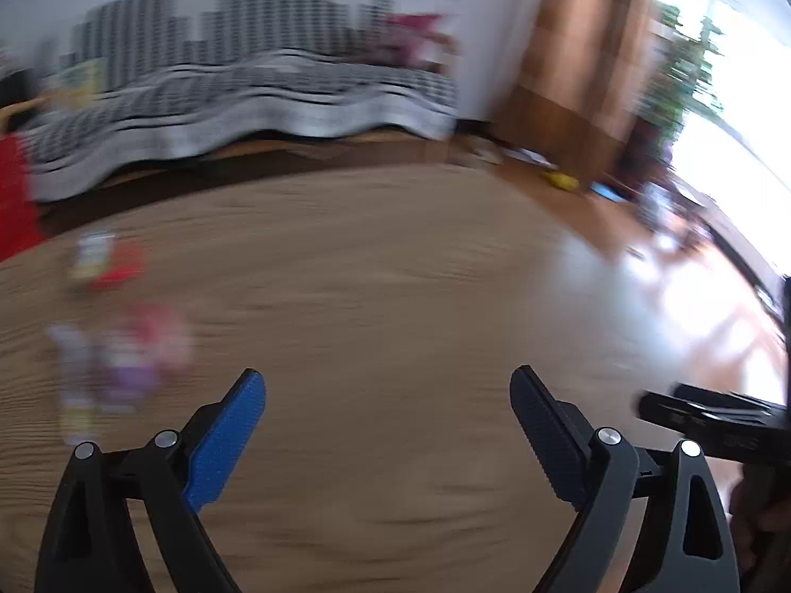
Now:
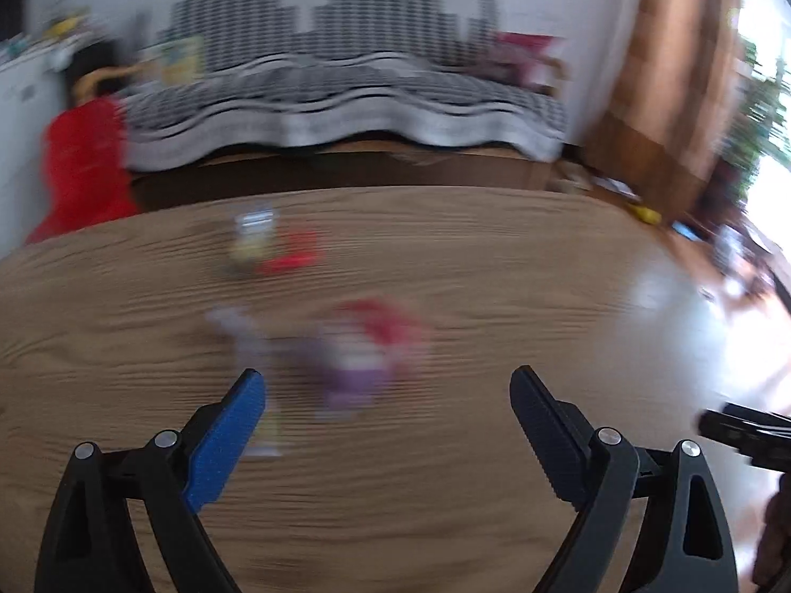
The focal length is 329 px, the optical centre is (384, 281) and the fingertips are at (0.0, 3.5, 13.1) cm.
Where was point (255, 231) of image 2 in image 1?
[91, 253]
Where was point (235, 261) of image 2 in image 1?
[73, 281]
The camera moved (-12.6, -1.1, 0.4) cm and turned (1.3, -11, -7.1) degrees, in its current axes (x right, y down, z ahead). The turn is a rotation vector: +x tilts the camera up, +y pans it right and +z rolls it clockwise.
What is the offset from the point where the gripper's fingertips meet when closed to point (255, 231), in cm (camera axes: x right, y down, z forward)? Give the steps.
Same point in image 1: (91, 253)
Lens distortion: too large to triangulate
Depth by eye ≈ 29.7 cm
Right of the camera ≈ -12.3 cm
Down from the camera ≈ -4.8 cm
From the fingertips = (right, down, depth) - fingertips = (-12.3, -4.8, 29.7) - (0.0, 3.5, 13.1) = (-12.3, -8.3, 16.6) cm
Would closing now pinch that exact spot? no
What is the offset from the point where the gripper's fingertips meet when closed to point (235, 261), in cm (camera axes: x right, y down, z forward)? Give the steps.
Same point in image 1: (73, 281)
Lens distortion: too large to triangulate
Depth by eye ≈ 28.4 cm
Right of the camera ≈ -13.9 cm
Down from the camera ≈ -1.9 cm
From the fingertips = (right, down, depth) - fingertips = (-13.9, -1.9, 28.4) - (0.0, 3.5, 13.1) = (-13.9, -5.4, 15.3) cm
Would closing now pinch that exact spot? no
